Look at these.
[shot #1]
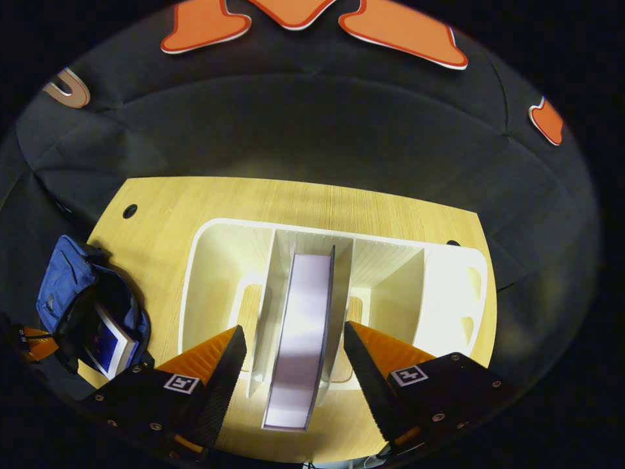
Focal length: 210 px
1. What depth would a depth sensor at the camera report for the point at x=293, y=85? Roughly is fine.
21 centimeters.
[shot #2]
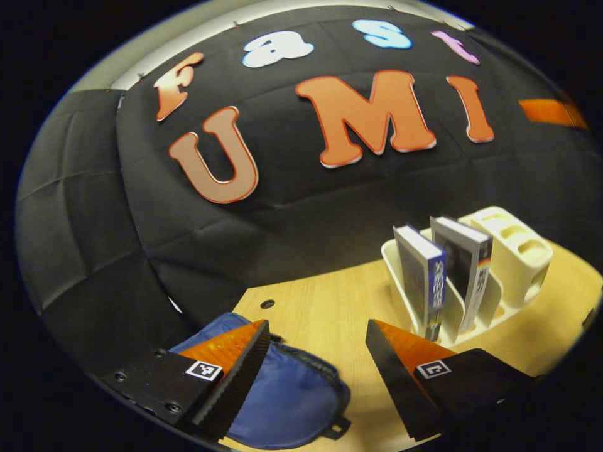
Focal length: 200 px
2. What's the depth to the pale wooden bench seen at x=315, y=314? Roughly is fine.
47 centimeters.
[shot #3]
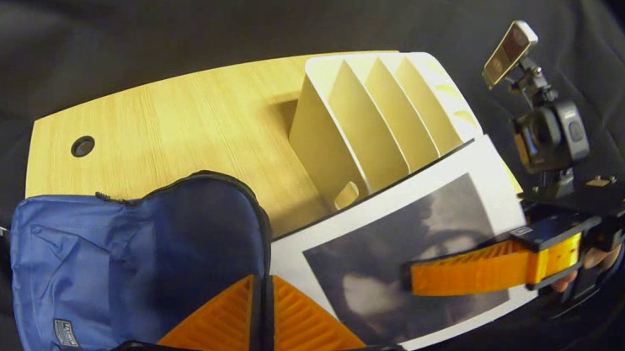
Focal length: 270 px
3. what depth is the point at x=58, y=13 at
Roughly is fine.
20 centimeters.
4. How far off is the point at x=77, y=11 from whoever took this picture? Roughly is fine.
22 centimeters.
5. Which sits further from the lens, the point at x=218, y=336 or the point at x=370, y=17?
The point at x=370, y=17.
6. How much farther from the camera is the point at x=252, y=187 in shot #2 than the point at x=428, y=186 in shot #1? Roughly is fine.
21 centimeters.
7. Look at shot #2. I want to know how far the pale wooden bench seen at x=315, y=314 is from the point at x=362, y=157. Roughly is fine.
51 centimeters.
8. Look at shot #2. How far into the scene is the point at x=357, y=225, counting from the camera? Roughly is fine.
64 centimeters.
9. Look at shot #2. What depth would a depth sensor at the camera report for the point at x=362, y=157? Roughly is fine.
53 centimeters.
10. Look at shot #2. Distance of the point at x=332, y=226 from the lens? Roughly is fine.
64 centimeters.
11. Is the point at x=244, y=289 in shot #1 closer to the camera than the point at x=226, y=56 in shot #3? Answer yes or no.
Yes.
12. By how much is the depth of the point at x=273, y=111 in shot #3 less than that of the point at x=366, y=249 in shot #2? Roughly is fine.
11 centimeters.
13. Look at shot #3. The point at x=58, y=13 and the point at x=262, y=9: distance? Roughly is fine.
40 centimeters.
